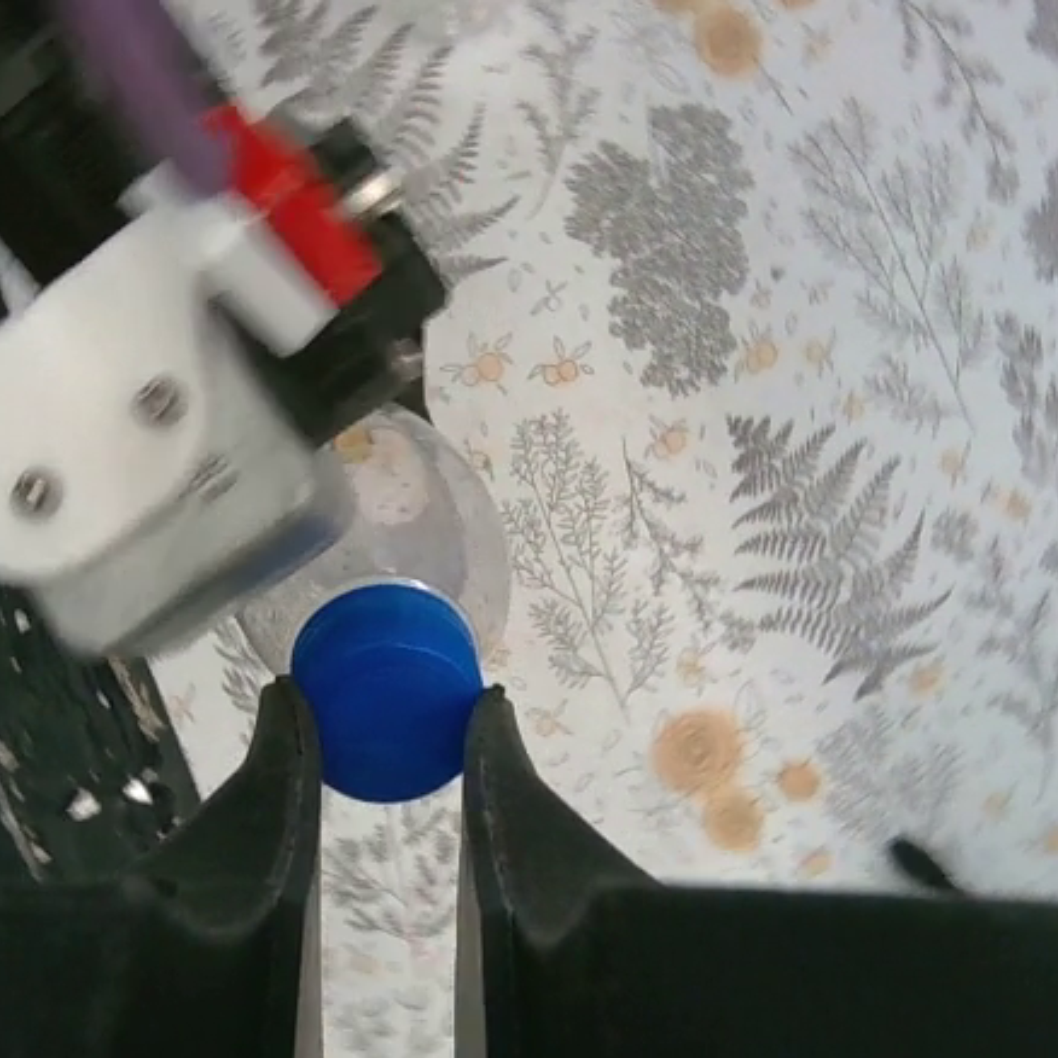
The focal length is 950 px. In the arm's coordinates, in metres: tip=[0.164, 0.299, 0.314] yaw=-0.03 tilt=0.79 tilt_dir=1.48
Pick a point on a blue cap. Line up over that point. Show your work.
Blue cap: at (387, 665)
Spot straight below the gripper: (369, 579)
Offset right in the image ~ -0.003 m
Offset up in the image ~ 0.009 m, after correcting for the viewing angle (in raw pixels, the point is below the landing spot)
Image right, in the arm's axes = (cos(yaw), sin(yaw)) = (cos(-0.03), sin(-0.03)) = (1.000, -0.030)
Image up, in the arm's axes = (-sin(yaw), cos(yaw)) = (0.030, 1.000)
Move = offset right * image right + offset up * image up = -0.003 * (1.000, -0.030) + 0.009 * (0.030, 1.000) = (-0.003, 0.009) m
Target = tip + move = (0.164, 0.299) + (-0.003, 0.009) = (0.161, 0.308) m
Length of the move = sqrt((-0.003)**2 + 0.009**2) = 0.009 m
Lined up before moving (within 0.02 m)? 0.009 < 0.02, so yes
